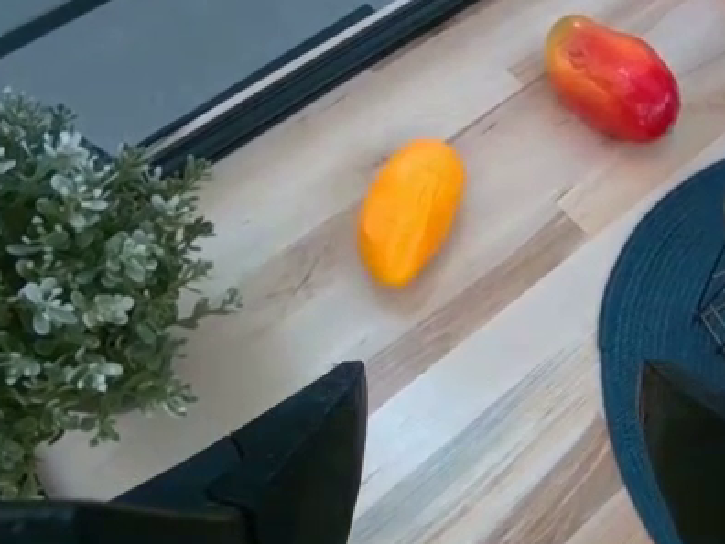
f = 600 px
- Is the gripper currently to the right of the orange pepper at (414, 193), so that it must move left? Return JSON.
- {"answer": true}
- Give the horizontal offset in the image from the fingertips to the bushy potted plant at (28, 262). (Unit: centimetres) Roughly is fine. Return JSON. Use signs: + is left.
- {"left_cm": 17}
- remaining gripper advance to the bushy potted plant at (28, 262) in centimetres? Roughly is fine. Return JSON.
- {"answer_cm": 11}
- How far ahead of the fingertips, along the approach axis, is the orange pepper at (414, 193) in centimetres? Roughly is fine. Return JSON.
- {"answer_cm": 28}
